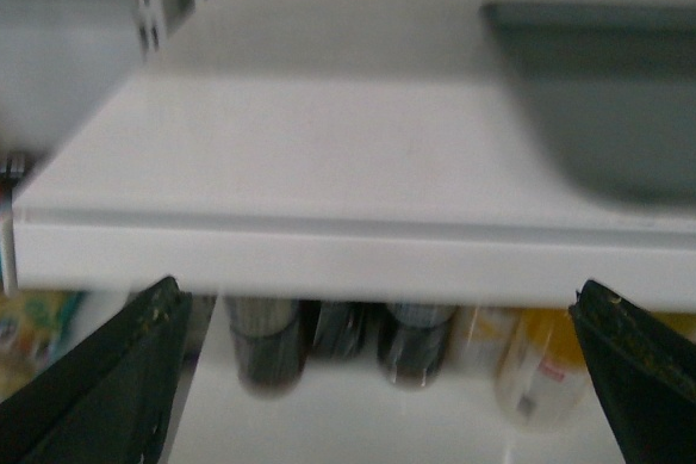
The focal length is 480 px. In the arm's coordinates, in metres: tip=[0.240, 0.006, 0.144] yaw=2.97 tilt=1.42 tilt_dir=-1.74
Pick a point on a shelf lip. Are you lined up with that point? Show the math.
Shelf lip: pixel (308, 255)
Spot straight below the gripper: (370, 424)
Offset right in the image: about -0.022 m
Offset up in the image: about 0.078 m
Image right, in the arm's axes = (cos(yaw), sin(yaw)) = (cos(2.97), sin(2.97)) = (-0.985, 0.171)
Image up, in the arm's axes = (-sin(yaw), cos(yaw)) = (-0.171, -0.985)
Move = offset right * image right + offset up * image up = -0.022 * (-0.985, 0.171) + 0.078 * (-0.171, -0.985) = (0.008, -0.081) m
New position = tip + move = (0.240, 0.006) + (0.008, -0.081) = (0.248, -0.075) m
Length of the move = sqrt(0.008^2 + (-0.081)^2) = 0.081 m
Lined up (within 0.02 m)? 0.081 >= 0.02, so no
